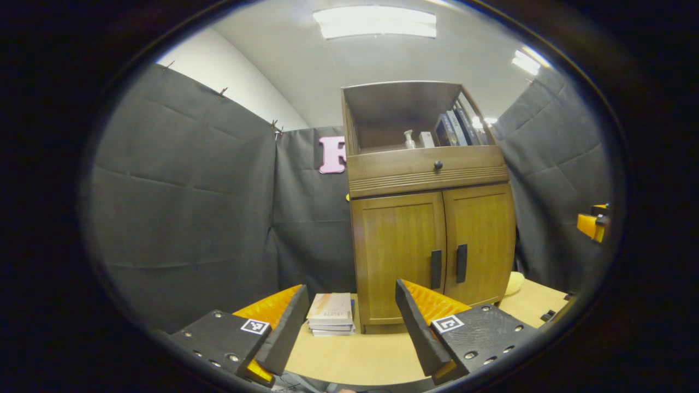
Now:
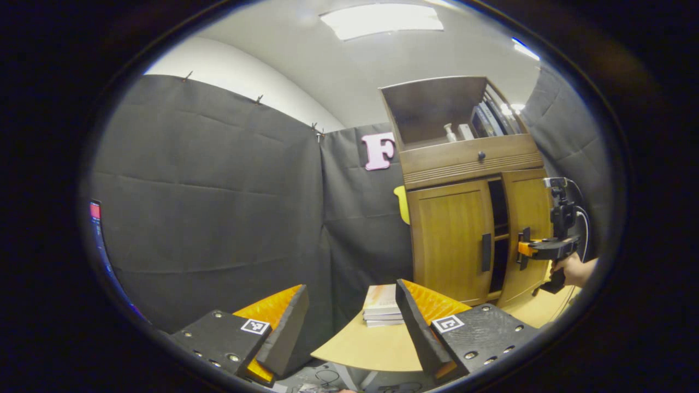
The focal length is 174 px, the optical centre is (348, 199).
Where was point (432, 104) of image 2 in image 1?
[396, 109]
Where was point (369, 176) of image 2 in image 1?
[322, 180]
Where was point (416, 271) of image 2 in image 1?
[359, 281]
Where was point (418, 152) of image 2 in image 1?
[367, 157]
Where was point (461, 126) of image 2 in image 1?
[422, 134]
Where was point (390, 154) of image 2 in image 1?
[345, 158]
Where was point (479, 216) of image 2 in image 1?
[430, 231]
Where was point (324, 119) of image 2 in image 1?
[288, 117]
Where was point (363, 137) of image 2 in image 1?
[321, 139]
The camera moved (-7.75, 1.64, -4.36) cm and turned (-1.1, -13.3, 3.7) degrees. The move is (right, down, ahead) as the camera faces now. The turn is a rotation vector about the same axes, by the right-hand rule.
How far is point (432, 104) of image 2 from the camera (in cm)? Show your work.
In image 1: (396, 109)
Lens distortion: too large to triangulate
Estimated depth ≈ 87.5 cm
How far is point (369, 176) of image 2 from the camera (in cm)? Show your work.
In image 1: (322, 180)
Lens distortion: small
Corrected for the turn = (322, 180) rotated by (1.1, 13.3, -3.7) degrees = (361, 177)
Parallax in x = 361 - 369 = -8 px, too small to triangulate
Estimated depth ≈ 144.5 cm
